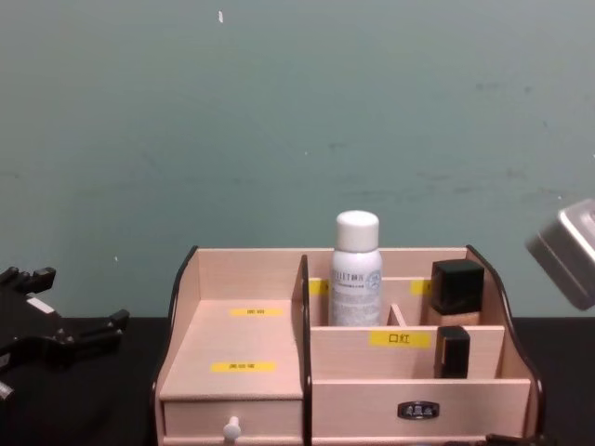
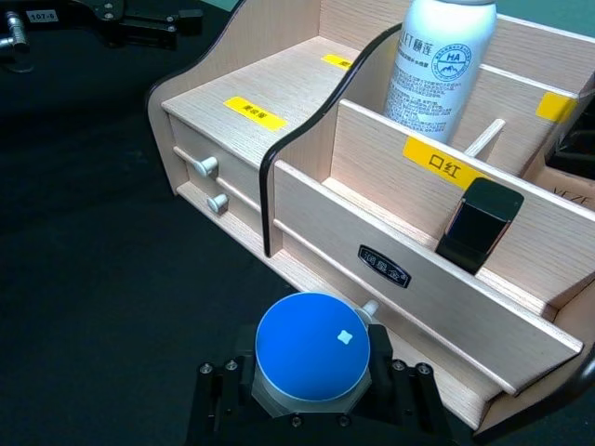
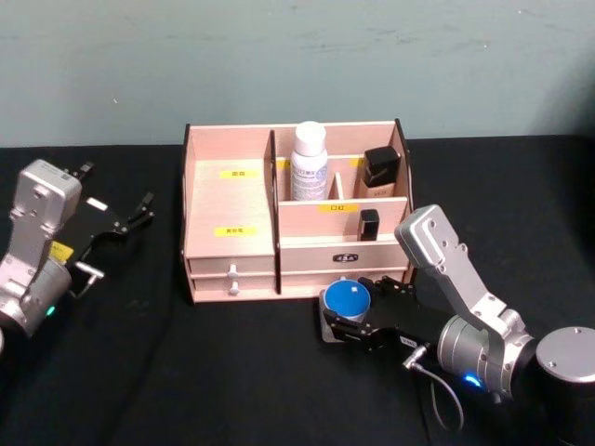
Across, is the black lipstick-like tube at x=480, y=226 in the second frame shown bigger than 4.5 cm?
no
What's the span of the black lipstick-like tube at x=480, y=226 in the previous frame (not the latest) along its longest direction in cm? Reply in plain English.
3.8 cm.
